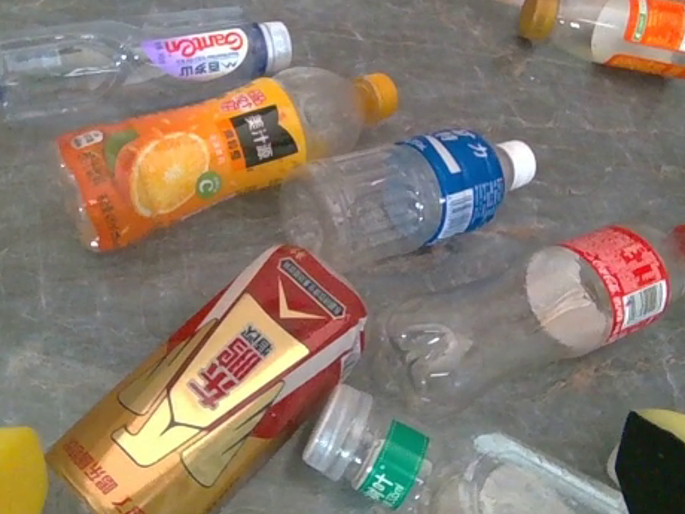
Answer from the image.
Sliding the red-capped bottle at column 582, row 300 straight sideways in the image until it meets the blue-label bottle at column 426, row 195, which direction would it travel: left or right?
left
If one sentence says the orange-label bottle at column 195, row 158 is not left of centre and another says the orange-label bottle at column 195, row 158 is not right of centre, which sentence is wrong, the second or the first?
the first
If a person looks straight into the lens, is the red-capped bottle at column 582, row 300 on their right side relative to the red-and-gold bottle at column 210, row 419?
no
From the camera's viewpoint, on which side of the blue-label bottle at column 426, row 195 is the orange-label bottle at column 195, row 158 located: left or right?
left
